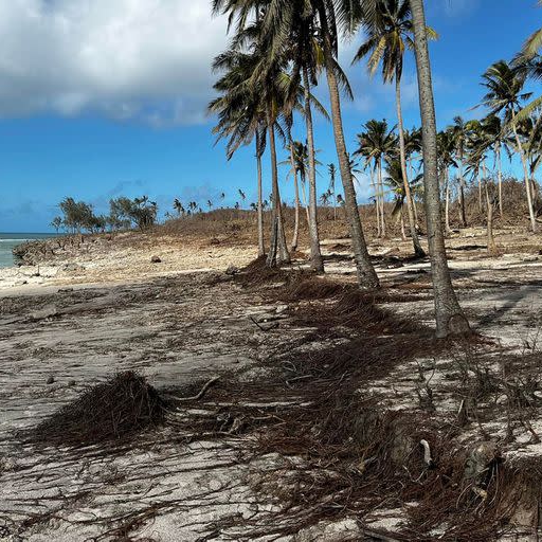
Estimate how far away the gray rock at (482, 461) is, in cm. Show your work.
Opposite edges: (494, 442), (464, 478)
True span ≈ 29.0 cm
Span in pixels = √((494 − 464)² + (478 − 442)²) = 47 px
Focal length ≈ 480 px
Distance = focal length × true span / span in pixels = 480 × 29.0 / 47 = 296.2 cm
